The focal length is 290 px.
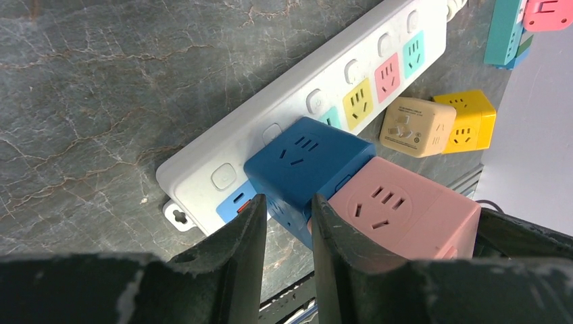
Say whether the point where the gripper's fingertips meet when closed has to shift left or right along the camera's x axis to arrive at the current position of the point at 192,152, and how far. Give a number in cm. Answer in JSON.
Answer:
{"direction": "left", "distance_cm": 5.7}

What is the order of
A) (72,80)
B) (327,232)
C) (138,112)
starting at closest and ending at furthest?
(327,232) < (72,80) < (138,112)

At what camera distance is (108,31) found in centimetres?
14.1

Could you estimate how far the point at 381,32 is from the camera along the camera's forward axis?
0.759 feet

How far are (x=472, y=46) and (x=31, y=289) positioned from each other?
53.1cm

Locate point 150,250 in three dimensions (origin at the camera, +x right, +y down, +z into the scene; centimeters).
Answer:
(-9.6, 6.0, 19.9)

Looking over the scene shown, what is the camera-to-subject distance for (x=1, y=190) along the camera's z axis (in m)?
0.14

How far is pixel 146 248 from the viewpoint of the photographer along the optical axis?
19.6cm

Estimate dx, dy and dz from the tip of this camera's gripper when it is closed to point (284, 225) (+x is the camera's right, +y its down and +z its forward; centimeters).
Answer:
(-0.2, 2.4, 5.0)

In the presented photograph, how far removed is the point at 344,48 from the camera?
0.22m

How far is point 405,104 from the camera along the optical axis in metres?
0.31

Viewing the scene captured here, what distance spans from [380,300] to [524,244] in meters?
0.13

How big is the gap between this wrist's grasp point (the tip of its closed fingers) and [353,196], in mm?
34

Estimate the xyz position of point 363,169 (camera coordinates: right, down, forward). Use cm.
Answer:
(4.0, 0.3, 16.0)

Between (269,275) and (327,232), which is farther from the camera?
(269,275)

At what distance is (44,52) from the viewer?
12.9cm

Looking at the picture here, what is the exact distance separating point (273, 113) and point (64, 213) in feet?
0.43

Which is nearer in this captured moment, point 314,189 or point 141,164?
point 314,189

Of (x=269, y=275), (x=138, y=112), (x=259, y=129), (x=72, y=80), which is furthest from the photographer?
(x=269, y=275)

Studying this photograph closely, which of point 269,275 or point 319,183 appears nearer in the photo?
point 319,183

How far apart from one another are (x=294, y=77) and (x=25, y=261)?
0.601 feet

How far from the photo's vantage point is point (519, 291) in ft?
0.10

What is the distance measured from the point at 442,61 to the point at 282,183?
0.33 meters

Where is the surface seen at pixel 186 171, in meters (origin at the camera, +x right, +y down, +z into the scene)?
(-0.058, 0.005, 0.163)

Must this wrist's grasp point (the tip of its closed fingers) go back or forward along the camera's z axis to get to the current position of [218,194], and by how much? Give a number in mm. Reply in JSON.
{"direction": "forward", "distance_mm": 32}

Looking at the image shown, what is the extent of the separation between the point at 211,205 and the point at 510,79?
72.4 centimetres

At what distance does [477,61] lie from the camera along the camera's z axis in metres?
0.46
